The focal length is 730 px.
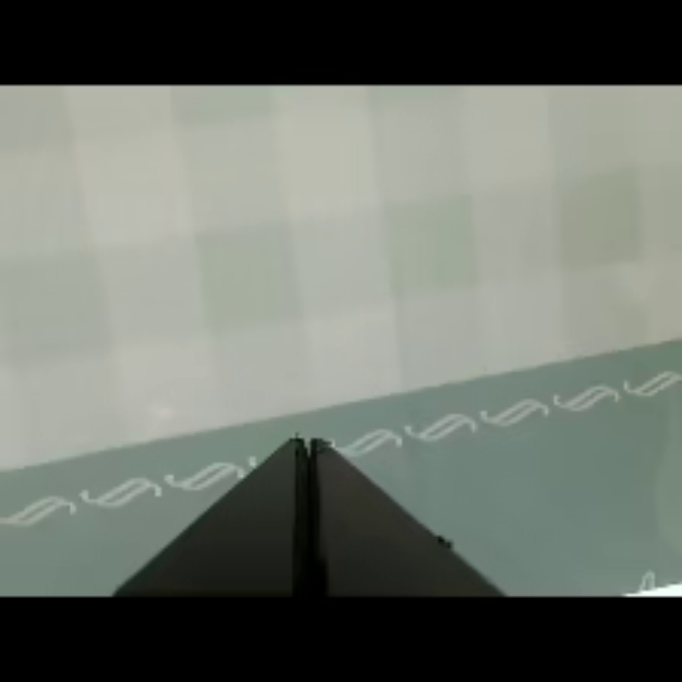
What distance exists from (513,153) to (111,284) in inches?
6.99

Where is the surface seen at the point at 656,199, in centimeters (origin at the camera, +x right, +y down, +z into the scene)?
(15.2, -6.9, 32.9)

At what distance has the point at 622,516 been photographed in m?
0.349

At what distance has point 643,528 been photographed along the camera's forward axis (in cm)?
35.2

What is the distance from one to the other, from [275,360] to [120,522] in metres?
0.094

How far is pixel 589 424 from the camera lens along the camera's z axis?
0.339 metres

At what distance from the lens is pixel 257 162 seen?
0.296 metres

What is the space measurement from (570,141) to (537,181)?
0.074 ft

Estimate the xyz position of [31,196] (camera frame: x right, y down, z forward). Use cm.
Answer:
(-11.0, -6.1, 28.2)

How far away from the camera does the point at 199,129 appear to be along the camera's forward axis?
0.950ft

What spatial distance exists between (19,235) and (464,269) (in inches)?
7.18

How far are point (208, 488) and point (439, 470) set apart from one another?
0.338ft

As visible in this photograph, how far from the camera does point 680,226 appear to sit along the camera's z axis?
0.333 meters

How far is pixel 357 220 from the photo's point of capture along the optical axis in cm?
30.6

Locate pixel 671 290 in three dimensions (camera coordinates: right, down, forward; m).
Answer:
(0.163, -0.029, 0.337)

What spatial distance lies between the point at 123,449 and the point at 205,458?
0.111 ft

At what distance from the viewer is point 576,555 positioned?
0.347 metres

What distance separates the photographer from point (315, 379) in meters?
0.313
